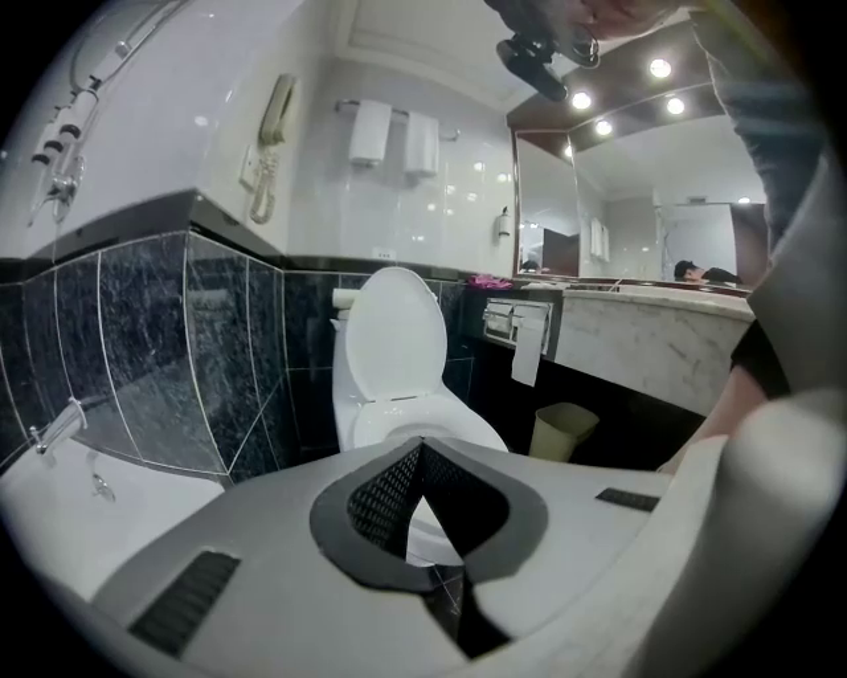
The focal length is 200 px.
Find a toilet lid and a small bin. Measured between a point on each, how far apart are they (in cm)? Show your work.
Toilet lid: at (395, 347), depth: about 66.5 cm
Small bin: at (565, 424), depth: about 79.0 cm
Offset across the image: about 86.3 cm
Depth offset = 79.0 - 66.5 = 12.5 cm
Straight-line distance = sqrt(offset across the image^2 + depth offset^2) = sqrt(86.3^2 + 12.5^2) = 87.2 cm
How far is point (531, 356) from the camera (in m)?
0.627
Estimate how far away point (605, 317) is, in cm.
40.4
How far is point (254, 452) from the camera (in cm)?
35.7
